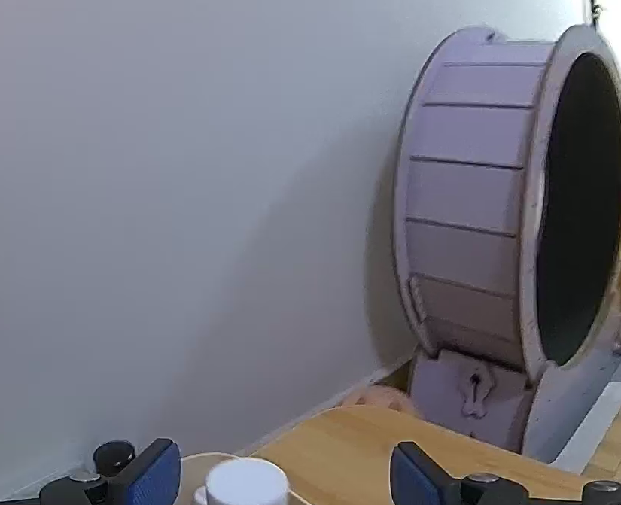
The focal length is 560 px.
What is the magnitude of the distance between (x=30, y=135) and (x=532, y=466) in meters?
0.71

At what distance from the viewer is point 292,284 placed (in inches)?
42.87

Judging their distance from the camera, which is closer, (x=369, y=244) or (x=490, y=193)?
(x=490, y=193)

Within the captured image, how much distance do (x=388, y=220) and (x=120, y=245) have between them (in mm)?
648

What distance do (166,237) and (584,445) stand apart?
1.00m

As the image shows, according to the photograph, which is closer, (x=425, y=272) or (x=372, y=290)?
(x=425, y=272)

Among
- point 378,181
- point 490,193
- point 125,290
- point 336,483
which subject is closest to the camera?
point 336,483

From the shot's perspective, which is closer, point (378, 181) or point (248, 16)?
point (248, 16)

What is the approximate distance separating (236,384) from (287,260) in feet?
0.83

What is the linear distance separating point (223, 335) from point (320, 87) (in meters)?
0.50

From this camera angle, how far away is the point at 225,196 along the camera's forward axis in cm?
94.4

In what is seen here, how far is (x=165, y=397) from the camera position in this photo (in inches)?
36.17

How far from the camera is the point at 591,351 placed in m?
1.32

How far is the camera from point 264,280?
1.04 m

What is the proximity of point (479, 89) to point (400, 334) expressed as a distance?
643 millimetres

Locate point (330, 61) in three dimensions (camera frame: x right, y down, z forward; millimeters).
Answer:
(41, -376, 1061)

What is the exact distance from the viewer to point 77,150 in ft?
2.46

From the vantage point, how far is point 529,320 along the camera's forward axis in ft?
3.16

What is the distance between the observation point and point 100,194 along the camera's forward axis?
0.78 metres

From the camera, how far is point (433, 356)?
1.23 m

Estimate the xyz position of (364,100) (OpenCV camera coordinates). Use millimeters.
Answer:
(114, -319, 1147)

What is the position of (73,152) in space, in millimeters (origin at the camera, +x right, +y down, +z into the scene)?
(-333, -149, 744)

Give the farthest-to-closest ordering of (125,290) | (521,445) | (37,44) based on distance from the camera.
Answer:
(521,445) > (125,290) > (37,44)
